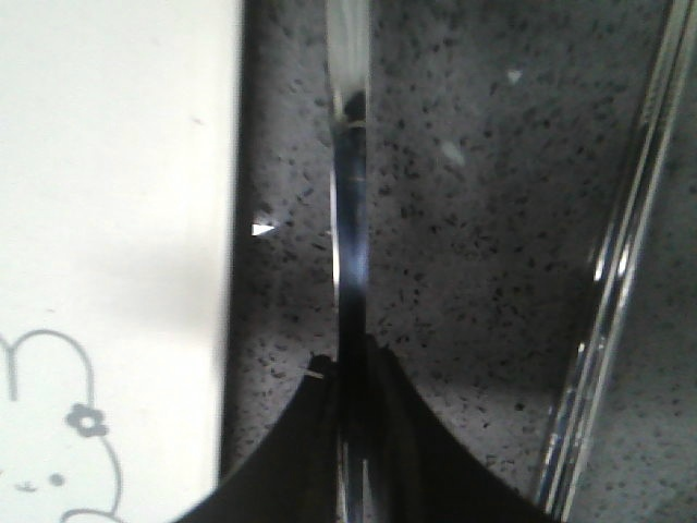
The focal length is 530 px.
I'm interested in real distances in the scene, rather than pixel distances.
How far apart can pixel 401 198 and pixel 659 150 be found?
6.4 cm

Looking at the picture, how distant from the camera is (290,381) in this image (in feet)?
0.500

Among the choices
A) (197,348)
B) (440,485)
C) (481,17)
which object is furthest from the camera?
(197,348)

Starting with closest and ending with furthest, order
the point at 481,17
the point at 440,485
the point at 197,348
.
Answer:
the point at 440,485 < the point at 481,17 < the point at 197,348

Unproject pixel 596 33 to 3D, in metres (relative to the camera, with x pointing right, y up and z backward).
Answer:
(0.059, 0.051, -0.127)

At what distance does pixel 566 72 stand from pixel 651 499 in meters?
0.126

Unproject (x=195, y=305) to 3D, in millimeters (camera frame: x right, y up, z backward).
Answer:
(-40, -15, -145)

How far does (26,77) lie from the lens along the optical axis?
130 millimetres

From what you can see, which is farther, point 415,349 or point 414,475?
point 415,349

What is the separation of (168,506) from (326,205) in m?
0.102

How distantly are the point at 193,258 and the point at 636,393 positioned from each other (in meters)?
0.128

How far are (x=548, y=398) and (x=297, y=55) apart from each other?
11.4 centimetres

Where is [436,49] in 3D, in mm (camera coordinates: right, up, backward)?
(22, 47, -128)

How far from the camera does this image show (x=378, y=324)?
147 millimetres

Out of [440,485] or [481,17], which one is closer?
[440,485]

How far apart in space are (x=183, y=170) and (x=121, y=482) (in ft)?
0.311

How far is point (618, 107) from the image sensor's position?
0.131 meters

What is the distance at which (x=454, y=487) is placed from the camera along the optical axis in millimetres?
67

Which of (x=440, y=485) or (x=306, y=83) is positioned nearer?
(x=440, y=485)

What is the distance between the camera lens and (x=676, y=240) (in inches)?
5.50

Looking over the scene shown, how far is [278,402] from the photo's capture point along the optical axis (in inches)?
6.07

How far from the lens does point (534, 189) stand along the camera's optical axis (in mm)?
137

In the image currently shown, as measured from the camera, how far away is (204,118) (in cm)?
13.2
